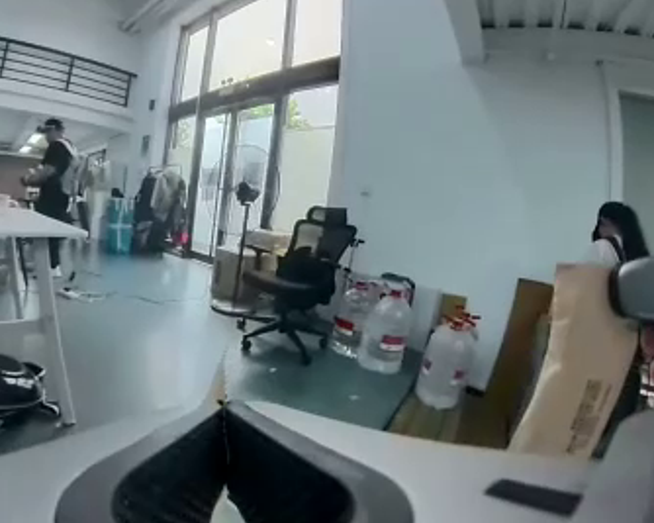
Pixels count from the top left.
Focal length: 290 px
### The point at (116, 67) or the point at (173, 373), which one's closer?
The point at (173, 373) is nearer the lens.

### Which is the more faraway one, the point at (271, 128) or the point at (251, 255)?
It's the point at (271, 128).

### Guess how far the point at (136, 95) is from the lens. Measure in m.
Roughly 4.30 m from the viewpoint.

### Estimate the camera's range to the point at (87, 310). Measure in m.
I'd say 1.60 m.

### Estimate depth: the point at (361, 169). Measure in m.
Depth: 2.72 m.

